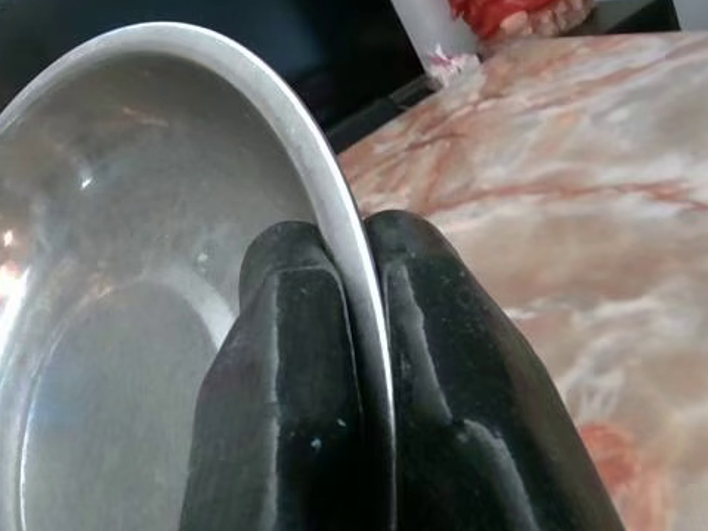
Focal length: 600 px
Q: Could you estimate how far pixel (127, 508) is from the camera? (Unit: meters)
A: 0.136 m
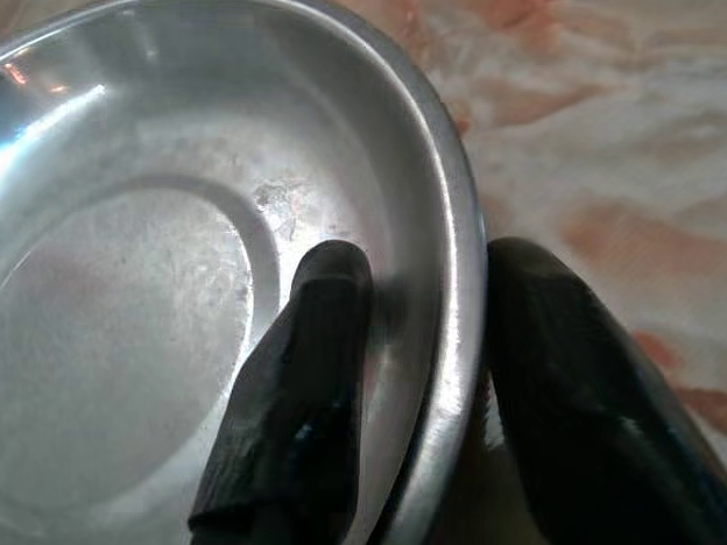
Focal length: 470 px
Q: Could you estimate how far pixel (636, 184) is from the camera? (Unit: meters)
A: 0.110 m
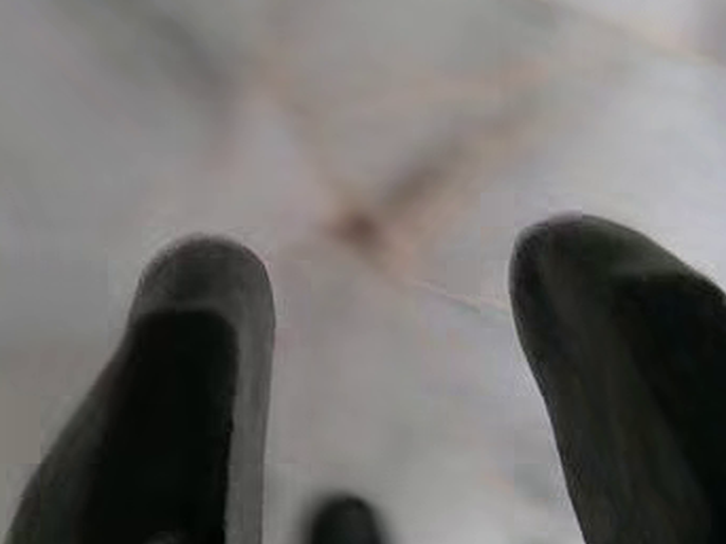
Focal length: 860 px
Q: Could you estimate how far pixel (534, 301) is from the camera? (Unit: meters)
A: 0.098 m
